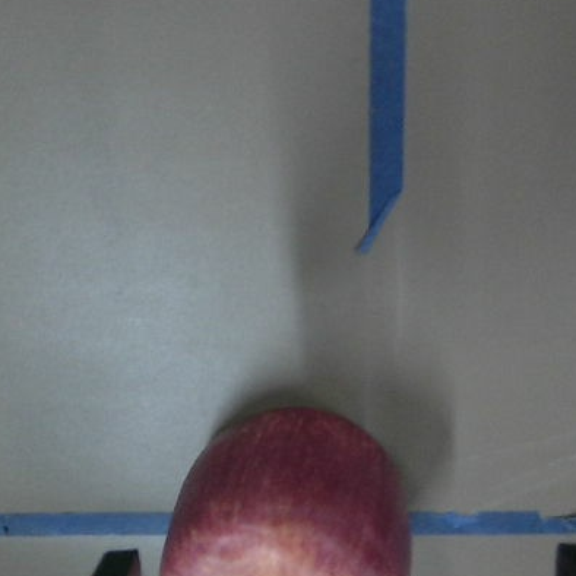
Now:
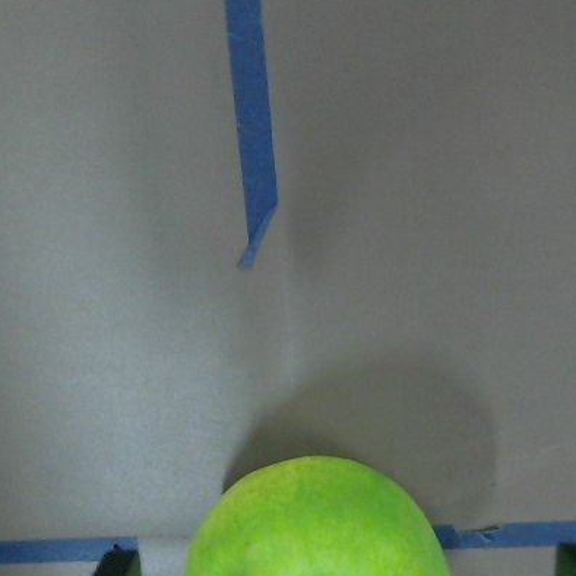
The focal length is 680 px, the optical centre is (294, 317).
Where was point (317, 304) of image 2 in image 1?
[430, 291]
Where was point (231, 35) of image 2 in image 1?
[374, 21]
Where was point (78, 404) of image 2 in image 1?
[179, 379]
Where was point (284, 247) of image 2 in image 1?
[403, 234]
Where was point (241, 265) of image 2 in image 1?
[359, 249]
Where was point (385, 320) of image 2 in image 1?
[494, 310]
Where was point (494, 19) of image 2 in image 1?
out of view
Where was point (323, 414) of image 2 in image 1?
[423, 399]
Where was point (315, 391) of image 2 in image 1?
[417, 376]
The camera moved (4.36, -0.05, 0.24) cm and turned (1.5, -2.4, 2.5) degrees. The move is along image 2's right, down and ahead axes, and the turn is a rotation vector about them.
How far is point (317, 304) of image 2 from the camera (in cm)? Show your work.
Same point in image 1: (430, 291)
Lens distortion: small
Corrected for the turn = (430, 291) rotated by (-1.5, 2.4, -2.5) degrees = (459, 302)
Shift in x = 459 - 317 = 142 px
Pixels from centre = 459 - 294 = 165 px
Depth = (focal length × move right - pixels from centre × move ahead) / shift = (680 × 4.36 - 165 × 0.24) / 142 = (2964.8 - 39.6) / 142 = 2925.2 / 142 = 20.6 cm
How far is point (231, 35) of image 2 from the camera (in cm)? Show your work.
Same point in image 1: (374, 21)
Lens distortion: small
Corrected for the turn = (374, 21) rotated by (-1.5, 2.4, -2.5) degrees = (389, 37)
Shift in x = 389 - 231 = 158 px
Pixels from centre = 389 - 294 = 95 px
Depth = (focal length × move right - pixels from centre × move ahead) / shift = (680 × 4.36 - 95 × 0.24) / 158 = (2964.8 - 22.8) / 158 = 2942 / 158 = 18.6 cm
